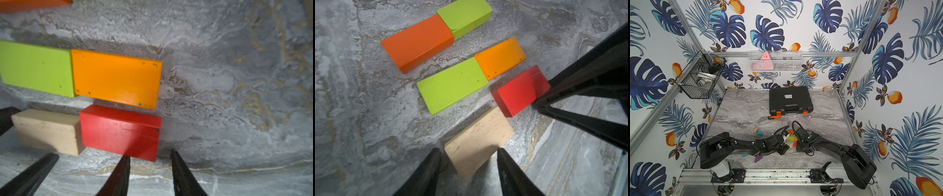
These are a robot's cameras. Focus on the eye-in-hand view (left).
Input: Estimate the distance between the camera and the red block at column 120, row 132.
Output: Approx. 8.1 centimeters.
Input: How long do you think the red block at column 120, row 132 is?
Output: Approx. 6.0 centimeters.
